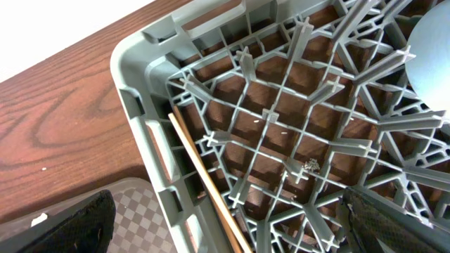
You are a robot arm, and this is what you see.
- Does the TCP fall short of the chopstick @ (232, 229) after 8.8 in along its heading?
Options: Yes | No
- No
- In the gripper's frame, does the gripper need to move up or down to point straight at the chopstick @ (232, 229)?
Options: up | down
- down
